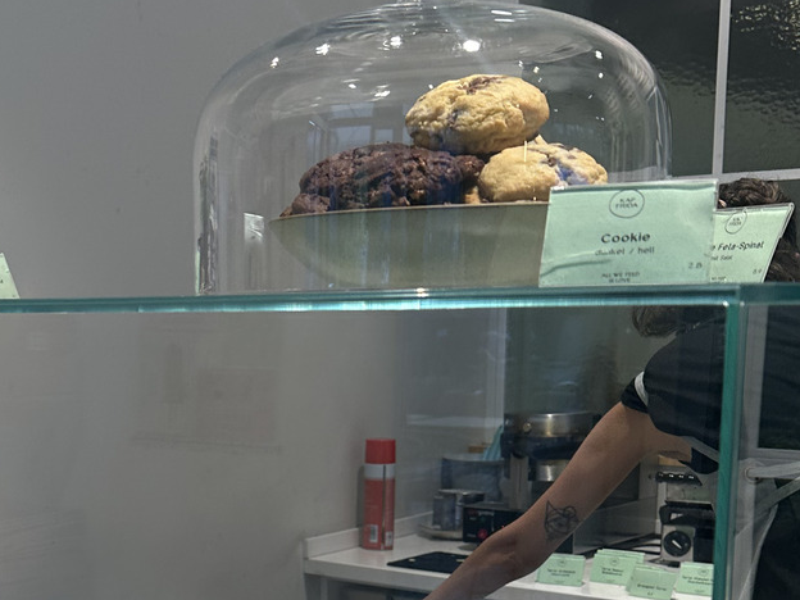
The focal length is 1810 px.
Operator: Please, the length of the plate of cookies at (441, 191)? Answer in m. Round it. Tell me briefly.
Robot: It's 0.2 meters long.
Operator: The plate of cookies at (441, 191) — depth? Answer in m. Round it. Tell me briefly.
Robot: Somewhere near 1.3 meters.
